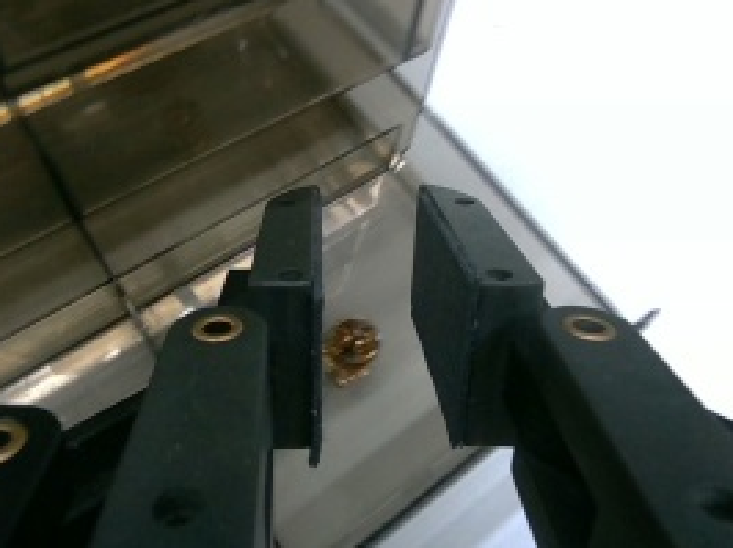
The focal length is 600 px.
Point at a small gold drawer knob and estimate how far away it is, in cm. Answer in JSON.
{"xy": [351, 351], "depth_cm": 13.2}
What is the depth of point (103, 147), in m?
0.095
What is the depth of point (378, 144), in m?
0.166
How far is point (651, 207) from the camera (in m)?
0.165
